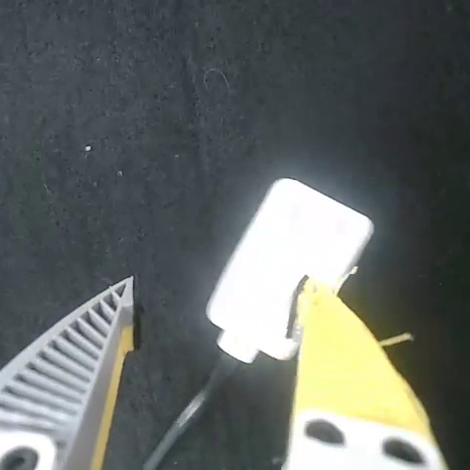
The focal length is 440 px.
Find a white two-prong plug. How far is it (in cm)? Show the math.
Location: (288, 258)
Edge pixels: (238, 360), (329, 198)
Apparent span = √((329 - 238)² + (360 - 198)²) = 186 px
Real span ≈ 5.1 cm
Depth = focal length × real span / apparent span = 440 × 5.1 / 186 = 12.1 cm
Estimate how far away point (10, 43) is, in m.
0.15
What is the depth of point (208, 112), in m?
0.14
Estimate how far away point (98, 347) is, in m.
0.10
